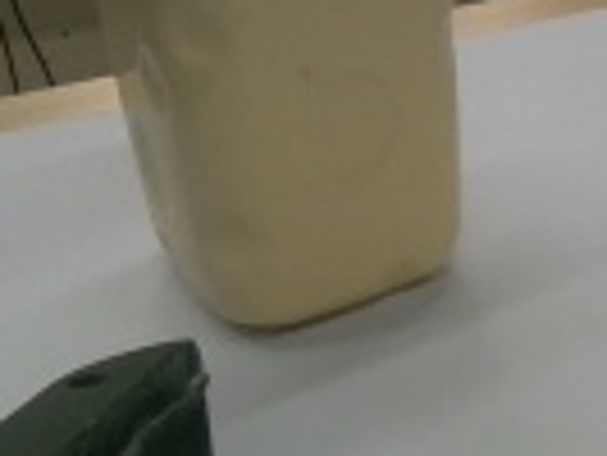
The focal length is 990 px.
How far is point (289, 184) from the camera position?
27.6 centimetres

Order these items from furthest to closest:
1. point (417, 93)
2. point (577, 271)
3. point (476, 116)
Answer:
point (476, 116) → point (577, 271) → point (417, 93)

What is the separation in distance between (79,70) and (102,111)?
1122 mm

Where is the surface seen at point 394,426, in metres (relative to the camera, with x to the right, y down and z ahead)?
(0.024, 0.052, 0.260)

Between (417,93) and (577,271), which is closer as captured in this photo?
(417,93)

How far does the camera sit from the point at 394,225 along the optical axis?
0.30 metres

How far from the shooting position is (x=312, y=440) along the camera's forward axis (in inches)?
10.26

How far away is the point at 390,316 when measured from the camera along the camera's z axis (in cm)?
30.5

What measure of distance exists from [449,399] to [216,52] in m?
0.11

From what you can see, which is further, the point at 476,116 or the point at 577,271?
the point at 476,116

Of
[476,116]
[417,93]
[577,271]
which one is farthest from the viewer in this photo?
[476,116]

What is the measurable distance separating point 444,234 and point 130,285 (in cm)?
10.2

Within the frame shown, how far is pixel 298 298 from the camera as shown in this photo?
0.29 meters

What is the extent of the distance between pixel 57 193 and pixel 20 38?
45.62 inches

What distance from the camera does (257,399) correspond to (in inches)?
10.98

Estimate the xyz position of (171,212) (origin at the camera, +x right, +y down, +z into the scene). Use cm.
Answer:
(-3.6, -0.4, 30.7)

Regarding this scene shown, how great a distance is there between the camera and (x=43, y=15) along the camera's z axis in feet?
4.92

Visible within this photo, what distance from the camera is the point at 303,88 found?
0.872 ft

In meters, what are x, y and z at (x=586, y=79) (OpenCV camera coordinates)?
(0.129, -0.070, 0.449)

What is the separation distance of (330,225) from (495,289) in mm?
60

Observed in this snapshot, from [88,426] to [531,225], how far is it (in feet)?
0.90

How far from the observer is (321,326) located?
1.000ft
